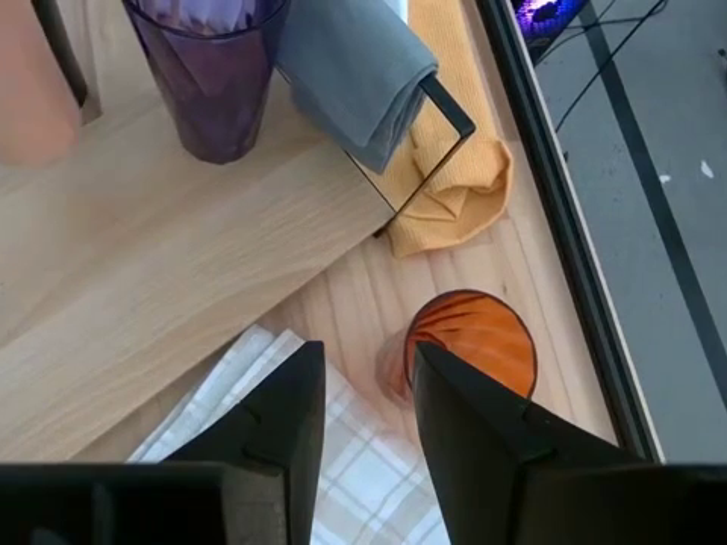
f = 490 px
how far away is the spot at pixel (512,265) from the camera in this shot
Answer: approximately 46.6cm
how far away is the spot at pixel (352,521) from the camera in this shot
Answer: approximately 35.6cm
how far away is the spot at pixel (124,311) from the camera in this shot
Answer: approximately 33.4cm
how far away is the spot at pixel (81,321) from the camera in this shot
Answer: approximately 32.5cm
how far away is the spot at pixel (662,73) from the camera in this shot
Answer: approximately 173.2cm
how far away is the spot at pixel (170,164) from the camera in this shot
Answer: approximately 36.8cm
